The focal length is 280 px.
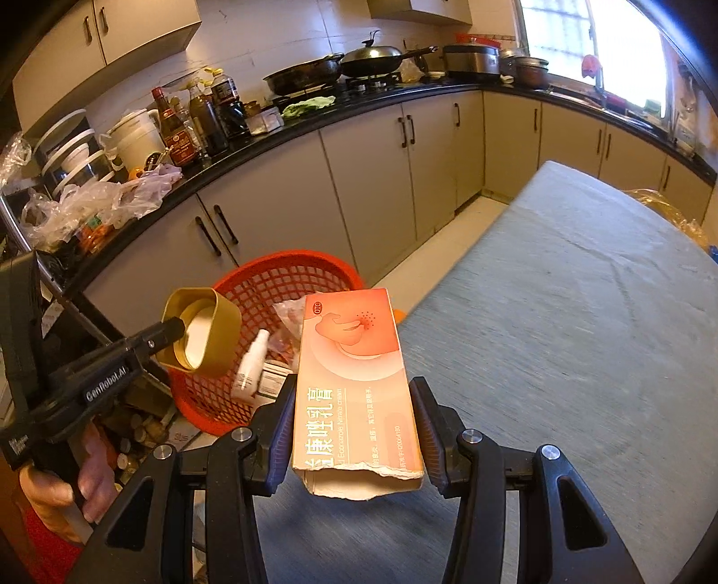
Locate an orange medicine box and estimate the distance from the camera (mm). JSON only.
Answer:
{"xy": [355, 373], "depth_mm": 111}

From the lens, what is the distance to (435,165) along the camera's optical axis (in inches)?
43.60

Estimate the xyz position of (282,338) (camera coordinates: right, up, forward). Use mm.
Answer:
(-84, -34, 314)

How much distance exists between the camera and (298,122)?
615 mm

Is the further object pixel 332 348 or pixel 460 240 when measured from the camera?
pixel 460 240

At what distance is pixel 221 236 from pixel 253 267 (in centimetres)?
44.1

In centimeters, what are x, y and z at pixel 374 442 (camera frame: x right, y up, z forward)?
(0.7, -4.5, 8.7)

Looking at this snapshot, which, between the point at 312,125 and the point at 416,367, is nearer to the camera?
the point at 416,367

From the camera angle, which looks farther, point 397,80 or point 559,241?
point 397,80

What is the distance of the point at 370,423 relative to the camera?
9.3 cm

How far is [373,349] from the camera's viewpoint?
12.0cm

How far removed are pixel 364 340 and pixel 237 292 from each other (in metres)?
0.233

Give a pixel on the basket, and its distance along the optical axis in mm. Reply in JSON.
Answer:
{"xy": [287, 274], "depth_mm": 309}

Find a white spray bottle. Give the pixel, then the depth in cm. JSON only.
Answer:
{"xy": [251, 364], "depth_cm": 30.4}

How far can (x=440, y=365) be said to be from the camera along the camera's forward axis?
181mm

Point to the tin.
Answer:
[202,333]

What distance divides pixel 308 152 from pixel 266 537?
0.824 meters

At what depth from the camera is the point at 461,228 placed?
140.0cm

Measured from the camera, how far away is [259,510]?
135 millimetres

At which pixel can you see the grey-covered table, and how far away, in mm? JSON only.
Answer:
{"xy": [561, 315], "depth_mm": 181}

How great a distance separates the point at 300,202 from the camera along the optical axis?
0.763m

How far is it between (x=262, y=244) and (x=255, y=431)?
744mm
